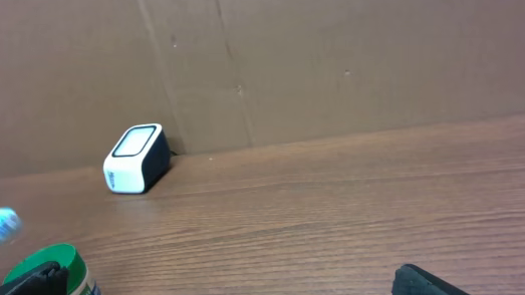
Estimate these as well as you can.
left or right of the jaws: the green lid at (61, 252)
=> left
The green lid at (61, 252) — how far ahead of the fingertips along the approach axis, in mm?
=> 177
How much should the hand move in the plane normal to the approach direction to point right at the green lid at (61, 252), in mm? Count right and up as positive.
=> -173, -142
